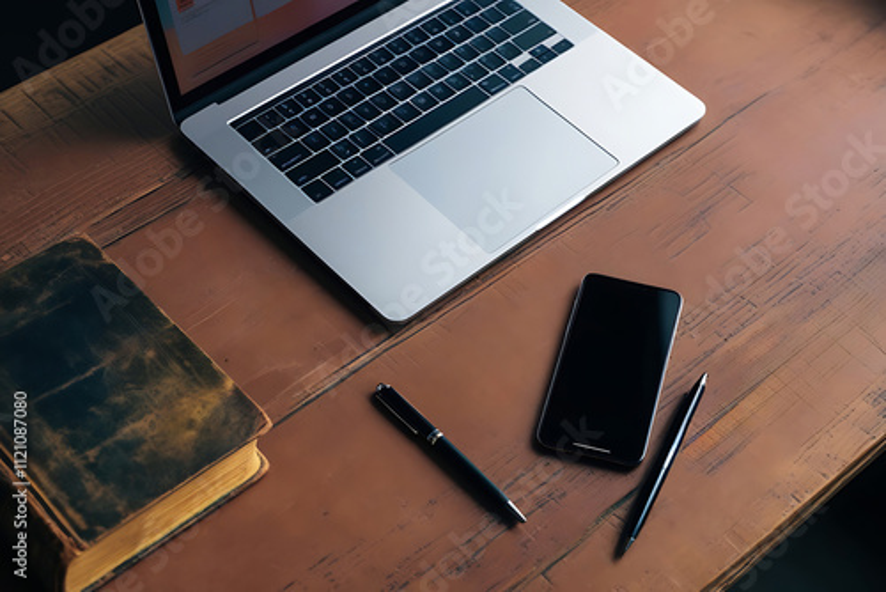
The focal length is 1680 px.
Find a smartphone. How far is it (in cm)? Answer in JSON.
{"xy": [610, 369], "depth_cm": 118.3}
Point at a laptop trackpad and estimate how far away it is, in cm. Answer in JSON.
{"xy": [504, 167], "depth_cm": 127.6}
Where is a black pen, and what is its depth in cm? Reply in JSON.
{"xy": [661, 465], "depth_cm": 114.6}
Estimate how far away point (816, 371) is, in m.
1.203
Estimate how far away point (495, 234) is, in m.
1.243
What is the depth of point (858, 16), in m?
1.409
